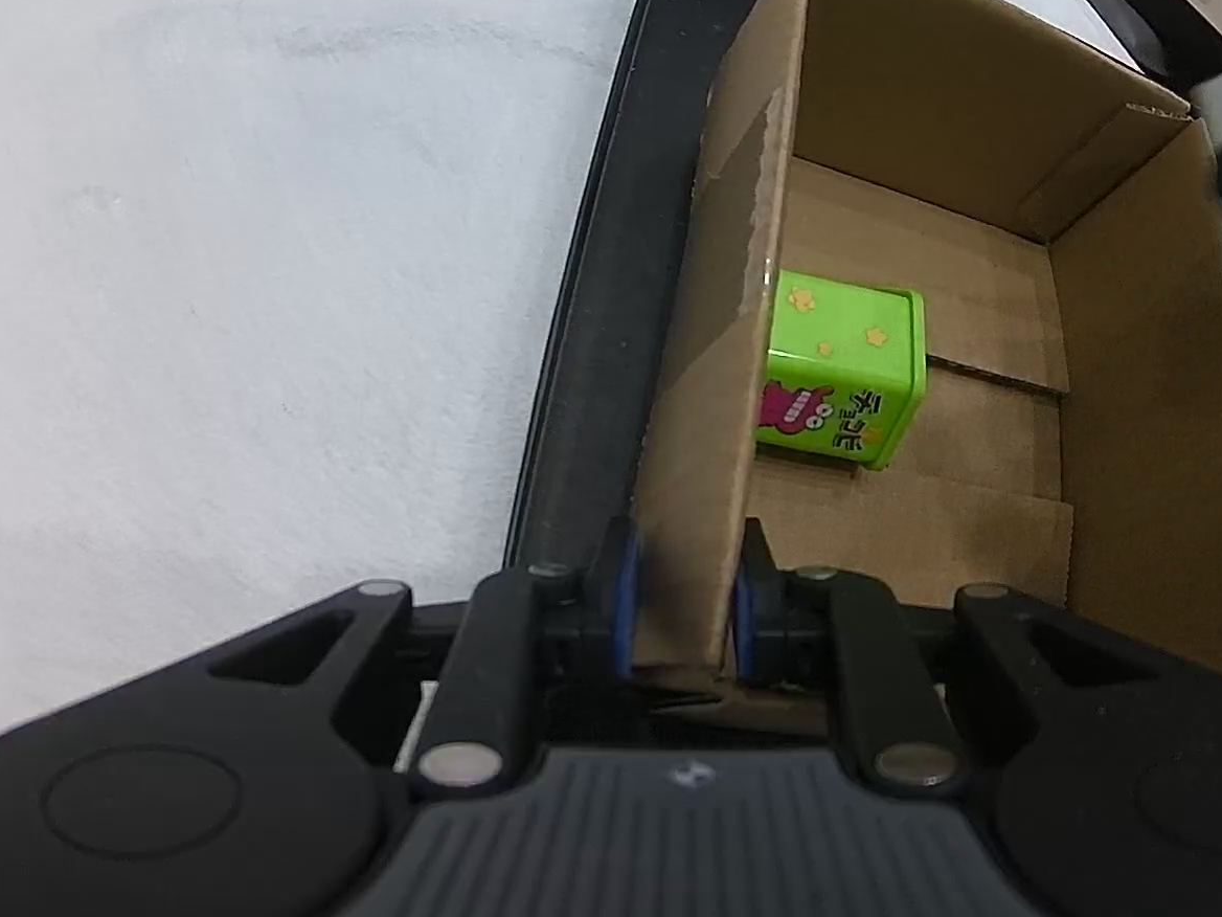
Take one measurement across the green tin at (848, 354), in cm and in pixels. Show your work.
Real size ≈ 4.6 cm
Edges: (831, 459), (859, 287)
Size in pixels = sqrt((859 - 831)^2 + (459 - 287)^2) = 174 px
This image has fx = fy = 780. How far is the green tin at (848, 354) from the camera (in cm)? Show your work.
Depth = focal length * real size / size in pixels = 780 * 4.6 / 174 = 20.6 cm
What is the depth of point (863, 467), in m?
0.216
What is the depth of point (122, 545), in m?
0.170
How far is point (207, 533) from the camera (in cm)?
17.9
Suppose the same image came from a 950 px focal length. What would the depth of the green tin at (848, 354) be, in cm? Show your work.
Depth = focal length * real size / size in pixels = 950 * 4.6 / 174 = 25.1 cm
